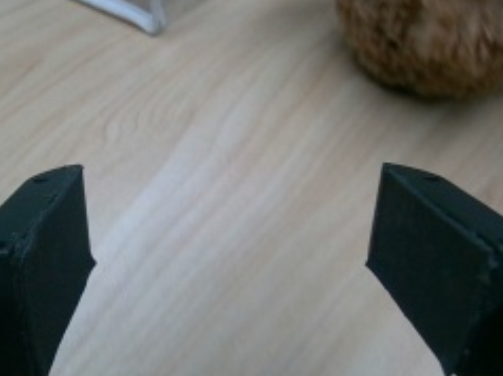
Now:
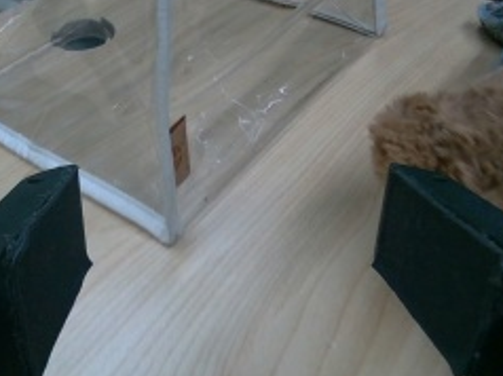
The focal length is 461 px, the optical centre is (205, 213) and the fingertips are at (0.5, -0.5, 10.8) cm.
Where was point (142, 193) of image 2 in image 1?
[136, 0]
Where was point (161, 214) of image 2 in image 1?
[149, 12]
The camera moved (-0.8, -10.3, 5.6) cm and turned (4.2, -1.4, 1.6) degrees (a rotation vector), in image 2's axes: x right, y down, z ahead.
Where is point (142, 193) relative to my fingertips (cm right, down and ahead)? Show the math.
Same point in image 1: (136, 0)
Lens distortion: small
Without the rotation = (136, 0) rotated by (-4.2, 1.4, -1.6) degrees = (144, 42)
Shift in y = 42 − 193 = -151 px
Pixels from centre = 42 − 213 = -171 px
Depth = (focal length × move down − pixels from centre × move ahead) / shift = (461 × (-10.3) − (-171) × 5.6) / (-151) = (-4748.3 − (-957.6)) / (-151) = -3790.7 / (-151) = 25.1 cm
Right of the camera = (x − centre x) × depth / focal length = (142 − 205) × 25.1 / 461 = -3.4 cm
Down from the camera = (y − centre y) × depth / focal length = (193 − 213) × 25.1 / 461 = -1.1 cm
From the fingertips = (right, down, depth) − fingertips = (-3.4, -1.1, 25.1) − (0.5, -0.5, 10.8) = (-3.9, -0.6, 14.3) cm
Would closing now pinch that exact spot? no
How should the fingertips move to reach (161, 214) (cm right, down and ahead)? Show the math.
Same point in image 1: (149, 12)
Lens distortion: small
Without the rotation = (149, 12) rotated by (-4.2, 1.4, -1.6) degrees = (157, 53)
Shift in y = 53 − 214 = -161 px
Pixels from centre = 53 − 213 = -160 px
Depth = (focal length × move down − pixels from centre × move ahead) / shift = (461 × (-10.3) − (-160) × 5.6) / (-161) = (-4748.3 − (-896)) / (-161) = -3852.3 / (-161) = 23.9 cm
Right of the camera = (x − centre x) × depth / focal length = (161 − 205) × 23.9 / 461 = -2.3 cm
Down from the camera = (y − centre y) × depth / focal length = (214 − 213) × 23.9 / 461 = 0.1 cm
From the fingertips = (right, down, depth) − fingertips = (-2.3, 0.1, 23.9) − (0.5, -0.5, 10.8) = (-2.8, 0.6, 13.1) cm
Would closing now pinch that exact spot? no
